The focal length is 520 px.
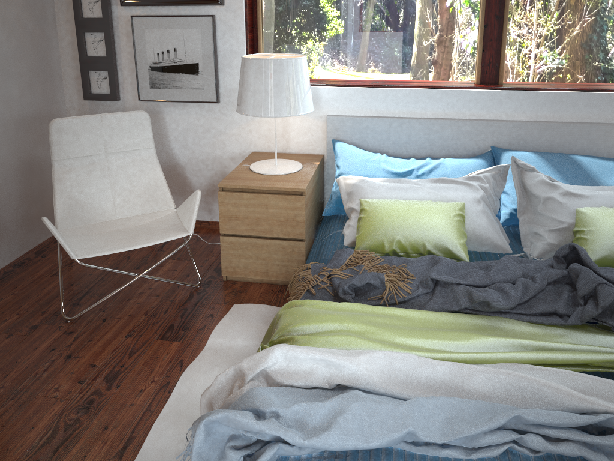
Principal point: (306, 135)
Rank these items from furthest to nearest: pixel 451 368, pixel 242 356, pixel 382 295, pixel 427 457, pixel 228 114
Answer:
pixel 228 114 > pixel 242 356 > pixel 382 295 > pixel 451 368 > pixel 427 457

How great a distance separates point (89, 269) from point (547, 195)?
7.55 ft

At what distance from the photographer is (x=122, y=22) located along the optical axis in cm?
308

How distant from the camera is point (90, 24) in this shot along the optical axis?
121 inches

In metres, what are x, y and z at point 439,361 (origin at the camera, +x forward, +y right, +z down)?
(1.44, 0.37, 0.62)

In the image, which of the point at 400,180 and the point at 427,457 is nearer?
the point at 427,457

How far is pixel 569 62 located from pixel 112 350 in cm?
264

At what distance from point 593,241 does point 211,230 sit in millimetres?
2096

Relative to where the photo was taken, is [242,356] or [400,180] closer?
[242,356]

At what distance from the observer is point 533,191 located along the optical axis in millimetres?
2352

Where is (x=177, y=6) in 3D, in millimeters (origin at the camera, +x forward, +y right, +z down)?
(2999, -741, -736)

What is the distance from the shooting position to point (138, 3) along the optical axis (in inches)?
118

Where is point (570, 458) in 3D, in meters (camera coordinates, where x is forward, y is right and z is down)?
(1.22, 0.61, 0.75)

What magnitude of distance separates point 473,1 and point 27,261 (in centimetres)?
281

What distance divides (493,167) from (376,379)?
1.41 metres

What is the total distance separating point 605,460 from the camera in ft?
3.91

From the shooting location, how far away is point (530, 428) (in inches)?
48.9

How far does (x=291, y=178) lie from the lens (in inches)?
102

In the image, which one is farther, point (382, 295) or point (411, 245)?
point (411, 245)

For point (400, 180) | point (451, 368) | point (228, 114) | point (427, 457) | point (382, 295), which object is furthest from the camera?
point (228, 114)

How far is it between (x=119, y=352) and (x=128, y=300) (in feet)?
1.32

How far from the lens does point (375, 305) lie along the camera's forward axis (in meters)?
1.72

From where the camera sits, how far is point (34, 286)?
2.60 metres
